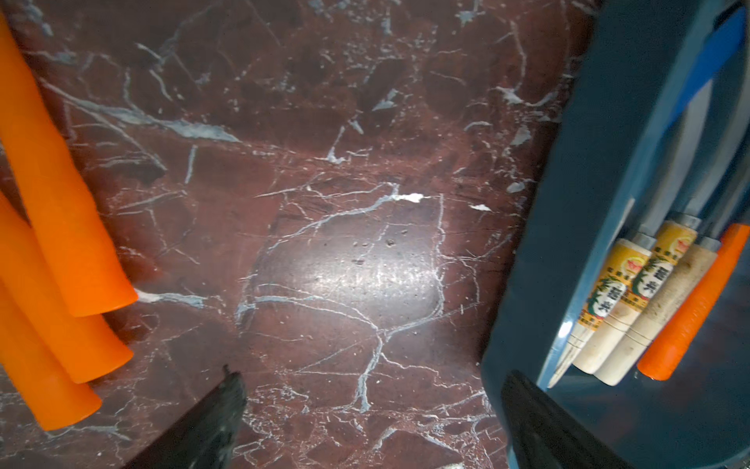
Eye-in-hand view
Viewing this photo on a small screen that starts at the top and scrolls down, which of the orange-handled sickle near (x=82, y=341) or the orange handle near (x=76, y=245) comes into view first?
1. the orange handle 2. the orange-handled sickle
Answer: 1
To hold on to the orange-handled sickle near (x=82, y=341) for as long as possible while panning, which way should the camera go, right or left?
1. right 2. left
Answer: 2
